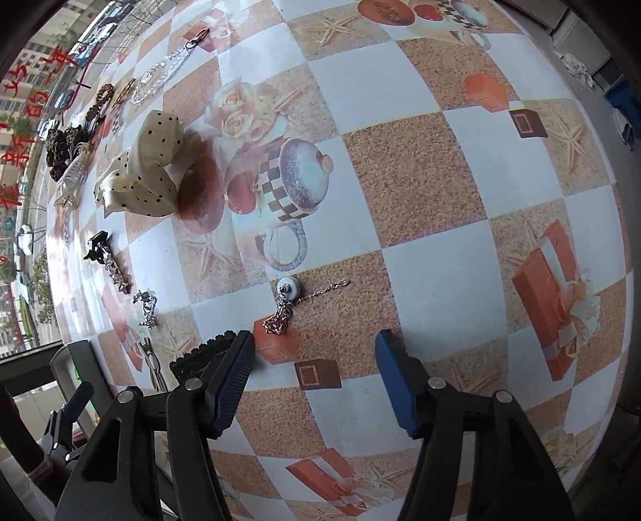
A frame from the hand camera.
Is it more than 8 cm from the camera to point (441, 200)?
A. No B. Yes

B

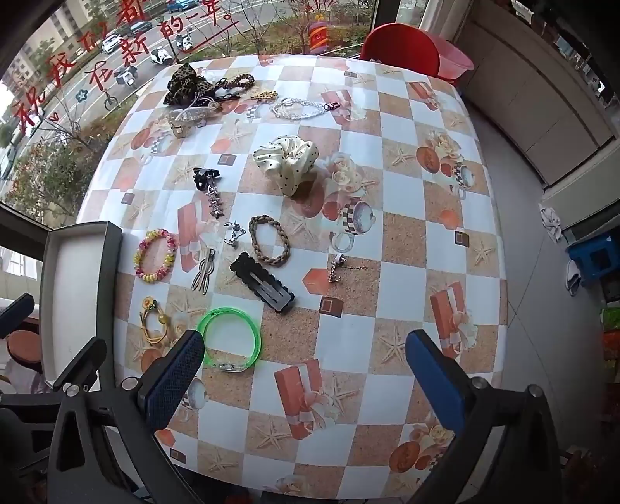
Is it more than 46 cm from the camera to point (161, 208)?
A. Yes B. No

B

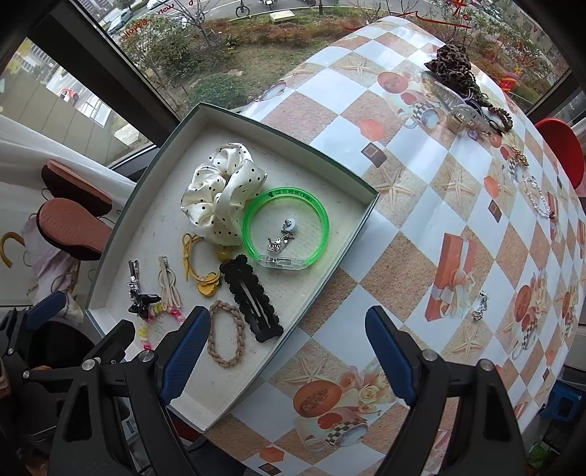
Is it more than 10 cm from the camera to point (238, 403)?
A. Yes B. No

A

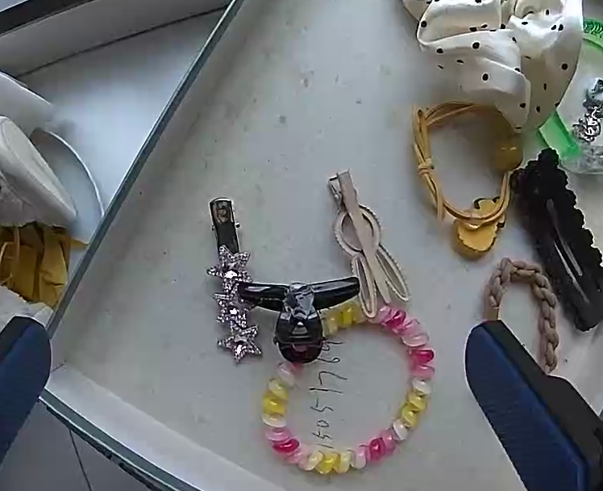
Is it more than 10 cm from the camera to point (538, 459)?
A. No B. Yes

A

